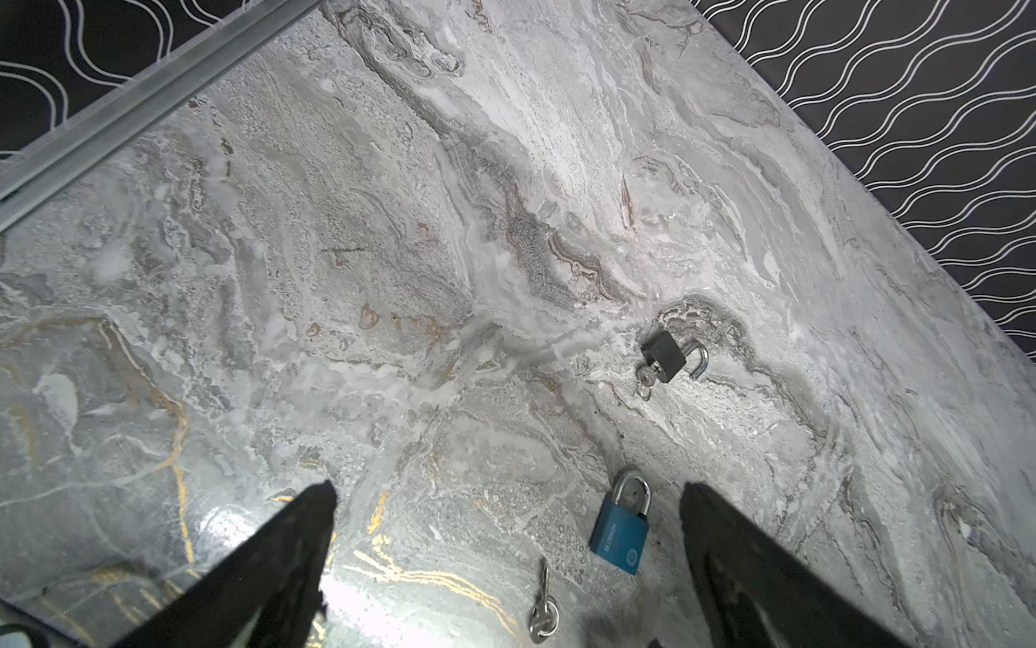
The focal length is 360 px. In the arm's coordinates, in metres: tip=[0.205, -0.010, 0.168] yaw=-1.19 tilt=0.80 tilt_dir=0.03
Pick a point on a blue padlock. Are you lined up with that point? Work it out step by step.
Blue padlock: at (620, 532)
Where the gripper would land if lowered straight down: (426, 452)
Gap right in the picture ~ 0.138 m
Gap up in the picture ~ -0.054 m
Picture right, in the arm's axes = (cos(yaw), sin(yaw)) = (cos(-1.19), sin(-1.19)) = (0.372, -0.928)
Picture up, in the arm's axes = (-sin(yaw), cos(yaw)) = (0.928, 0.372)
Move = gap right * picture right + gap up * picture up = 0.138 * (0.372, -0.928) + (-0.054) * (0.928, 0.372) = (0.001, -0.148) m
New position = tip + move = (0.205, -0.010) + (0.001, -0.148) = (0.206, -0.158) m
Distance to move = sqrt(0.001**2 + (-0.148)**2) = 0.148 m
Lined up (within 0.02 m)? 0.148 >= 0.02, so no
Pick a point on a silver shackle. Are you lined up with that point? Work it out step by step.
Silver shackle: at (627, 476)
Where the gripper would land if lowered straight down: (426, 452)
Gap right in the picture ~ 0.151 m
Gap up in the picture ~ -0.021 m
Picture right, in the arm's axes = (cos(yaw), sin(yaw)) = (cos(-1.19), sin(-1.19)) = (0.372, -0.928)
Picture up, in the arm's axes = (-sin(yaw), cos(yaw)) = (0.928, 0.372)
Move = gap right * picture right + gap up * picture up = 0.151 * (0.372, -0.928) + (-0.021) * (0.928, 0.372) = (0.037, -0.148) m
New position = tip + move = (0.205, -0.010) + (0.037, -0.148) = (0.242, -0.158) m
Distance to move = sqrt(0.037**2 + (-0.148)**2) = 0.153 m
Lined up (within 0.02 m)? 0.153 >= 0.02, so no
